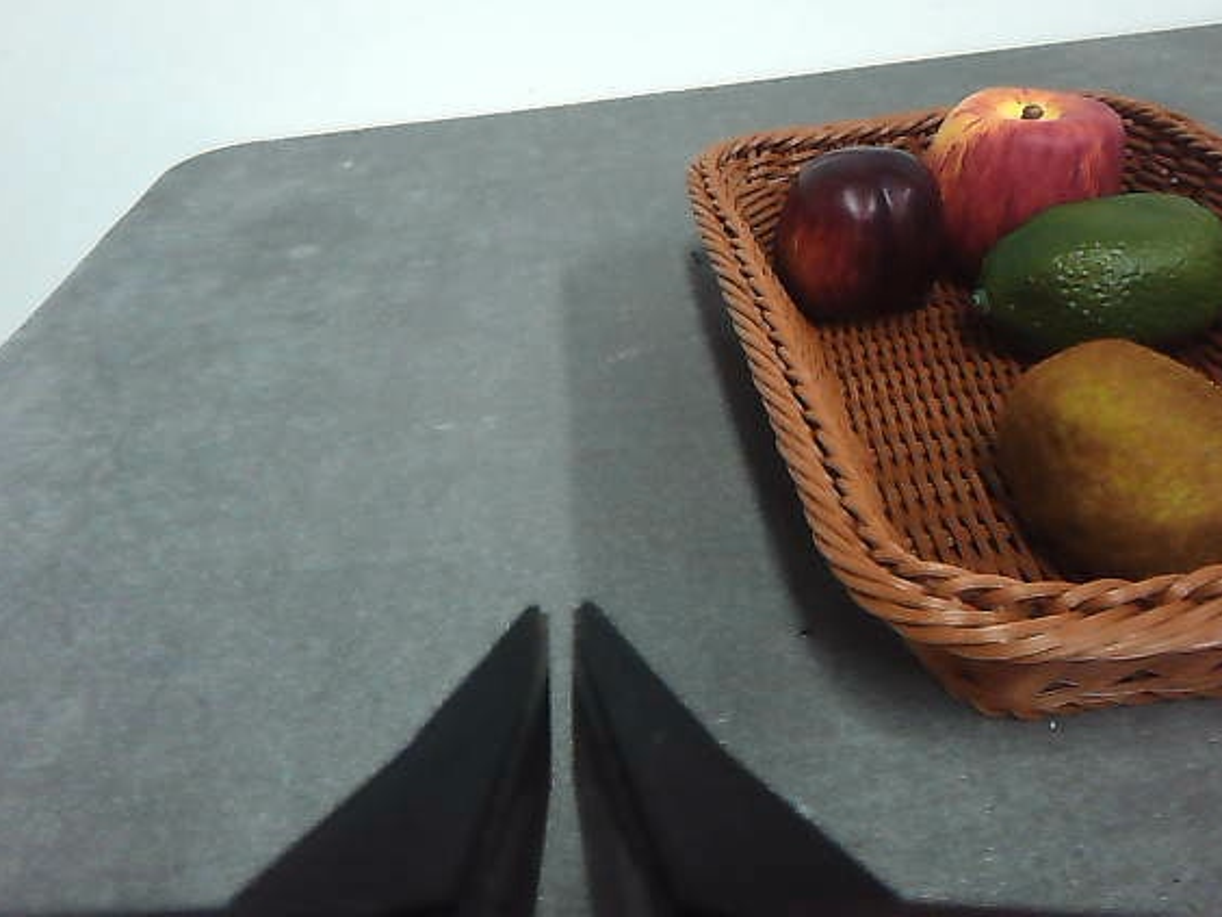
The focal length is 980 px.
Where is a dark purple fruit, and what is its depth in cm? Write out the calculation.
Location: (859, 233)
Edge pixels: (775, 246), (941, 218)
Size in pixels = sqrt((941 - 775)**2 + (246 - 218)**2) = 168 px
True size ~ 6.0 cm
Depth = focal length * true size / size in pixels = 980 * 6.0 / 168 = 35.0 cm
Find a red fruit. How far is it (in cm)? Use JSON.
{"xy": [1028, 165], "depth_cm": 35.2}
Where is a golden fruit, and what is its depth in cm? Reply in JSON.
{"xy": [1123, 460], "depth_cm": 24.2}
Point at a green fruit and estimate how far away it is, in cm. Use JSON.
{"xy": [1110, 269], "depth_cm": 31.4}
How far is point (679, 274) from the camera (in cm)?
46.5
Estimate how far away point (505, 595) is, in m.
0.297
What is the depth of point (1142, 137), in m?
0.397
